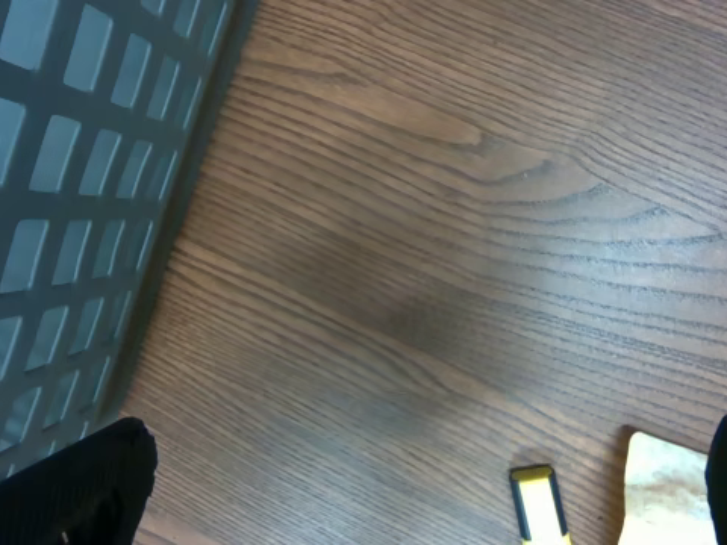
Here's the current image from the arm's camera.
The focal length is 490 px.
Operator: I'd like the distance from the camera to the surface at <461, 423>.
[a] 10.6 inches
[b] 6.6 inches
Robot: a
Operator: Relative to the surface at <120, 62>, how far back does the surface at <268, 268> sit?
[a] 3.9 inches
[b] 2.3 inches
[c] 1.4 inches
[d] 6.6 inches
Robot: a
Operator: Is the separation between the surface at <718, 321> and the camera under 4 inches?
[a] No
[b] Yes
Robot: a
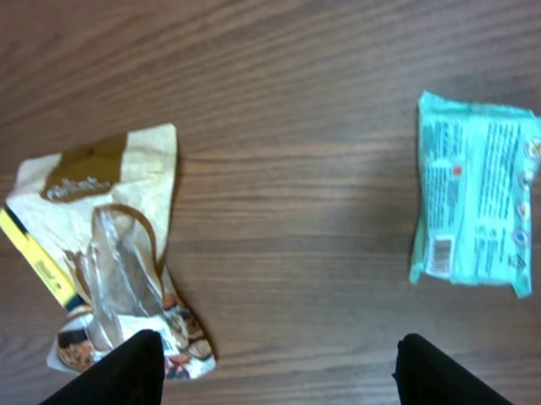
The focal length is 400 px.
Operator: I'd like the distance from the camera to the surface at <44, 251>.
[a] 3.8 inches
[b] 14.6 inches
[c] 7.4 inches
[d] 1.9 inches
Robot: b
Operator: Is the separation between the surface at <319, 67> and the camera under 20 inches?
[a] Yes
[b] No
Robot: a
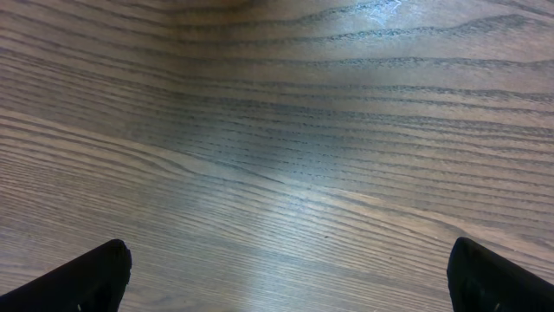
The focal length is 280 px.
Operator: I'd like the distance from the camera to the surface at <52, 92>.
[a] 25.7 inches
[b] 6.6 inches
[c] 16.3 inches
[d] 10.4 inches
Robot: b
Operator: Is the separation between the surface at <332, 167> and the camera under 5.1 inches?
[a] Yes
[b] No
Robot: b
